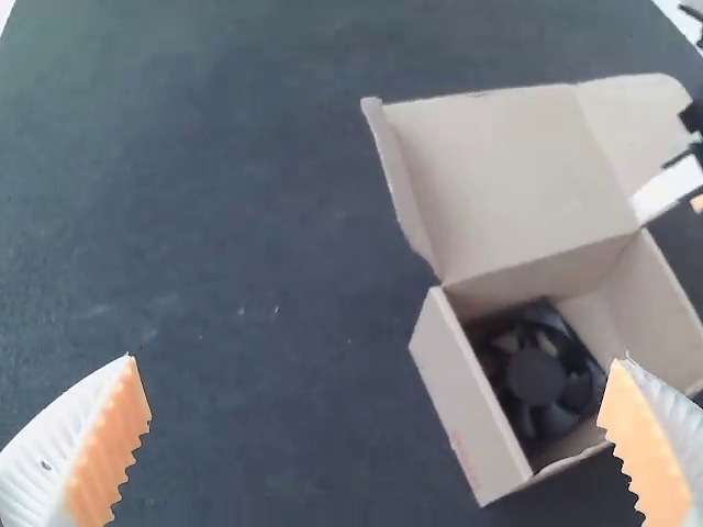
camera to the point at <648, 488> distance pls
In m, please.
About 0.099 m

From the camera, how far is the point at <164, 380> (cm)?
About 39.3 cm

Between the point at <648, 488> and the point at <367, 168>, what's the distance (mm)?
About 449 mm

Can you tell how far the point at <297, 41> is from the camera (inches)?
About 24.4 in

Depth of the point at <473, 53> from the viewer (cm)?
About 64.7 cm

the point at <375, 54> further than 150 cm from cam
No

